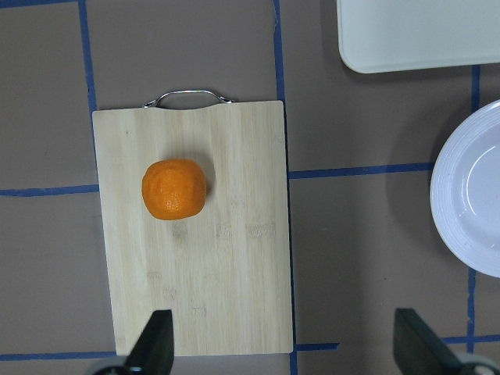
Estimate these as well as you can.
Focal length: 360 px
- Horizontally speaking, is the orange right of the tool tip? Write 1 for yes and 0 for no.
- 0
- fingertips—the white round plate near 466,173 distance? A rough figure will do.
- 39 centimeters
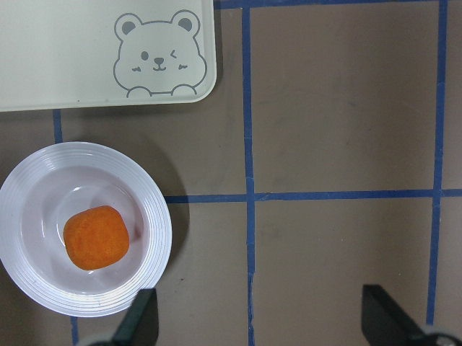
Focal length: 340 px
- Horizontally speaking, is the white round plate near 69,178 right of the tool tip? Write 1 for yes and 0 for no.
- 0
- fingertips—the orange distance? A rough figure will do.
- 27 centimeters
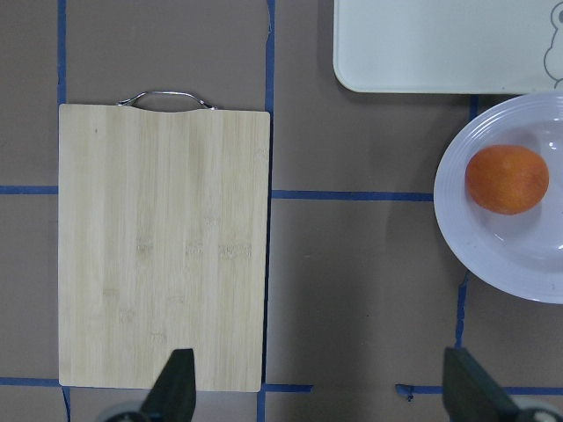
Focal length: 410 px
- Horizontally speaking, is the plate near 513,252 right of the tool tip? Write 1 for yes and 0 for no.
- 1
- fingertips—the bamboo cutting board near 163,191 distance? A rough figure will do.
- 35 centimeters
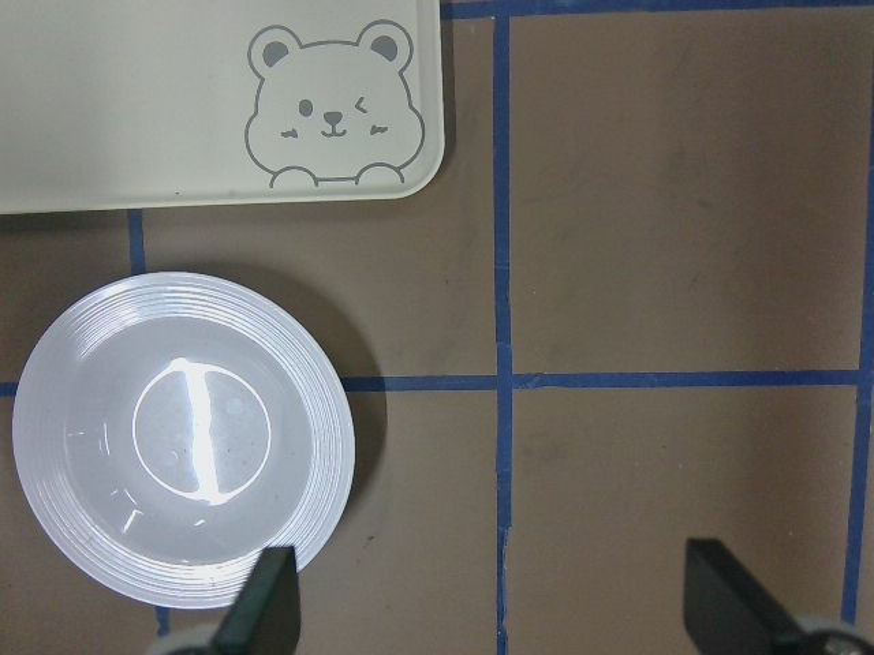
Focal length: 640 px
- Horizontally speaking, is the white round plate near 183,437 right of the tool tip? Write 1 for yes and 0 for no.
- 0
